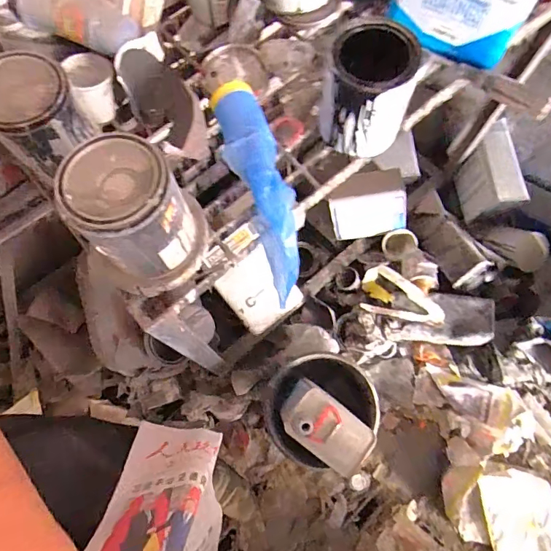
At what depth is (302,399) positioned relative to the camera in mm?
891

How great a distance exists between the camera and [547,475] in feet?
3.806

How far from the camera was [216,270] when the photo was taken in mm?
538

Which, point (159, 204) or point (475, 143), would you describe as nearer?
point (159, 204)

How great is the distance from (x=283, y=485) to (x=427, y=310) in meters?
0.612

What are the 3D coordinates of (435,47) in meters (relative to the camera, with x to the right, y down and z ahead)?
(0.230, -0.328, 0.617)

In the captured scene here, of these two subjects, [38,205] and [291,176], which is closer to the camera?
[291,176]

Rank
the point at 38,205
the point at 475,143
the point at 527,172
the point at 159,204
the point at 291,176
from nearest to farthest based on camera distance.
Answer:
the point at 159,204, the point at 291,176, the point at 38,205, the point at 475,143, the point at 527,172

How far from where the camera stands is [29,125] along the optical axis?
46.3cm

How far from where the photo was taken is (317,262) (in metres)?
1.261

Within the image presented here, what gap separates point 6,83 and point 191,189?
0.239 meters

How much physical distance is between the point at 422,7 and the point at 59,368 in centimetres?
101.3

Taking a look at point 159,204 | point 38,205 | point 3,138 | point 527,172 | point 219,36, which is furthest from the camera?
point 527,172

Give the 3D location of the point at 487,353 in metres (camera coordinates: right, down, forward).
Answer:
(0.597, 0.219, 1.207)

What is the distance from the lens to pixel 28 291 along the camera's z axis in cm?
103.5

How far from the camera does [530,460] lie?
46.41 inches

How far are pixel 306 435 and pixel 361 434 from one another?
4.60 inches

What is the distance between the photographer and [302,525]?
45.00 inches

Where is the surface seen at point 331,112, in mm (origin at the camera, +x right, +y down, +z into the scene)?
(70, -203, 533)

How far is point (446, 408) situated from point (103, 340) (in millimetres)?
930

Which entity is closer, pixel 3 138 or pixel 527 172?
pixel 3 138

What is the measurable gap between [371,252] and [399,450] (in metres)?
0.557

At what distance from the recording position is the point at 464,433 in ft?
3.800
